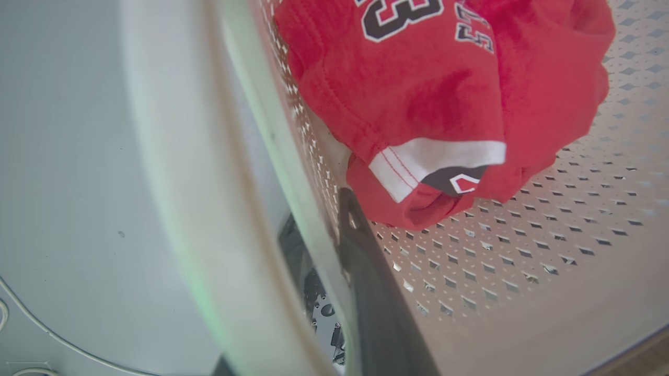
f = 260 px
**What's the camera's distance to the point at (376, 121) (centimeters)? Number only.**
14.1

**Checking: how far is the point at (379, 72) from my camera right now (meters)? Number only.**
0.132

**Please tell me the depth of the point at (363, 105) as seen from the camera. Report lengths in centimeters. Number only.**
14.1

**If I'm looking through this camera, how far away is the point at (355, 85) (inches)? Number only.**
5.4

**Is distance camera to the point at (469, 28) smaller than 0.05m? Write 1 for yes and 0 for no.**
0

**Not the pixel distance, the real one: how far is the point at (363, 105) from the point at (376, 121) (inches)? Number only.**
0.5

